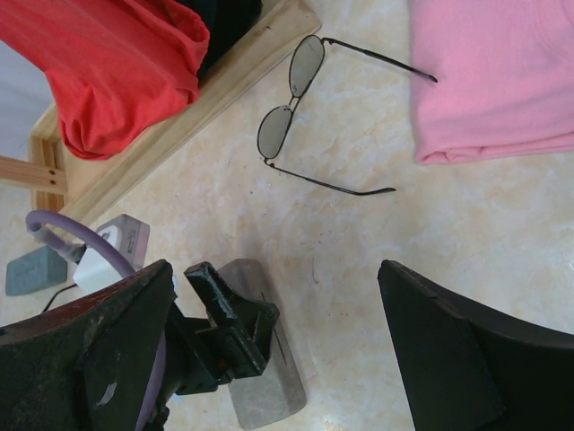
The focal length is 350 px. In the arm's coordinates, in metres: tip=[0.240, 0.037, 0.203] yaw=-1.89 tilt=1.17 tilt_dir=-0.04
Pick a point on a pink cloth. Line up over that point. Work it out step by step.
Pink cloth: at (499, 56)
Where the gripper would land: (401, 281)
Error right in the picture ~ 0.095 m
Error up in the picture ~ 0.171 m
Picture right, in the arm's axes = (cos(yaw), sin(yaw)) = (cos(-1.89), sin(-1.89)) = (-0.314, -0.949)
Picture up, in the arm's axes = (-sin(yaw), cos(yaw)) = (0.949, -0.314)
Move = error right * picture right + error up * picture up = 0.095 * (-0.314, -0.949) + 0.171 * (0.949, -0.314) = (0.132, -0.144) m
Target = tip + move = (0.240, 0.037) + (0.132, -0.144) = (0.372, -0.107) m
Distance to move = sqrt(0.132**2 + (-0.144)**2) = 0.195 m
Lined up to begin with (within 0.02 m)? 0.195 >= 0.02, so no
